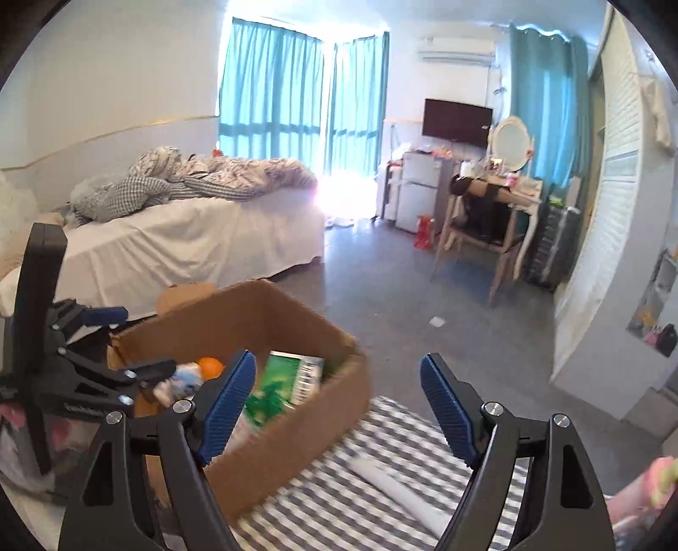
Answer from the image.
Prompt: Check the photo: how much farther is the spot at pixel x=369, y=184 than the spot at pixel x=133, y=328 in millimetres? Digits only.
Response: 2471

Prompt: Check the photo: how much farther is the spot at pixel x=445, y=126 than the spot at pixel x=215, y=261 in millimetres? Digits only.
Response: 938

Prompt: Check the photo: how much farther is the spot at pixel x=315, y=156 than the spot at pixel x=483, y=348 in millimetres? Digits only.
Response: 2168

Prompt: Tell me the distance from the viewpoint to the spot at pixel x=206, y=188. Use millimetres. Digits only.
Response: 1126

Prompt: Distance of the spot at pixel x=215, y=261 relative to the spot at pixel x=483, y=348 in millimetres? Digits only.
Response: 1403

